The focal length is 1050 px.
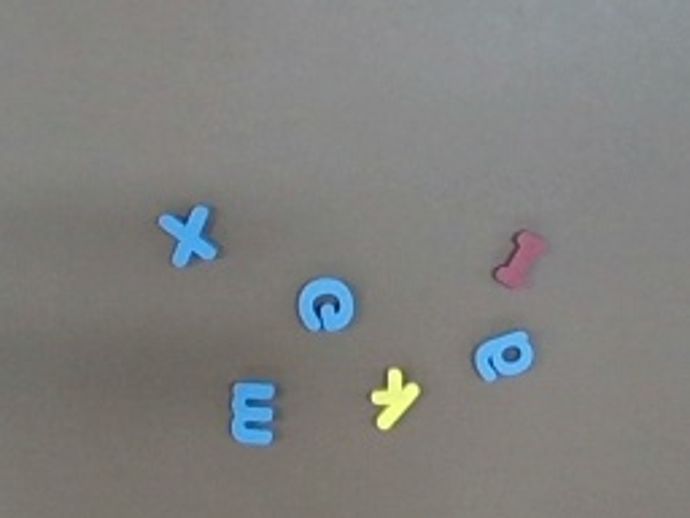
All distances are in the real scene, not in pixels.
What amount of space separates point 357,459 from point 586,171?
0.705ft

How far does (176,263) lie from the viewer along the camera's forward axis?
23.80 inches

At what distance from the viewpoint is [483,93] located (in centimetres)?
58.3

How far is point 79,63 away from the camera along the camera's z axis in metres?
0.585

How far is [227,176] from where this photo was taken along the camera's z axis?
595 millimetres

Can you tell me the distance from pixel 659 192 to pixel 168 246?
282 millimetres

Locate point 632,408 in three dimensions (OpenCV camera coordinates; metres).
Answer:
(0.167, 0.087, 0.614)

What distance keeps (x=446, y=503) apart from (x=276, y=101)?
0.257m

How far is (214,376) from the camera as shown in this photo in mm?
617

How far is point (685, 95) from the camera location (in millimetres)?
580

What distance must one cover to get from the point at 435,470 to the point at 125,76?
0.955ft

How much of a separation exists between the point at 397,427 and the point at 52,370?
0.206 meters

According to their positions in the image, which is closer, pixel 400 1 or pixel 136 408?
pixel 400 1

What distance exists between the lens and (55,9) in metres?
0.580

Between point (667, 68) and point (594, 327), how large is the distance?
15.3cm

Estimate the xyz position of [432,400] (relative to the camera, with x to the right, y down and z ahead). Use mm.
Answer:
(51, 82, 617)

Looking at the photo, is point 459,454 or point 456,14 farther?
point 459,454

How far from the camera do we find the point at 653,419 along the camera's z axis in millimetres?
615

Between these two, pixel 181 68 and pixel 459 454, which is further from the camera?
pixel 459 454

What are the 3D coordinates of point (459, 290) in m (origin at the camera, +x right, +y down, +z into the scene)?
(0.066, 0.017, 0.604)

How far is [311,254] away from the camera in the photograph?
0.602 meters
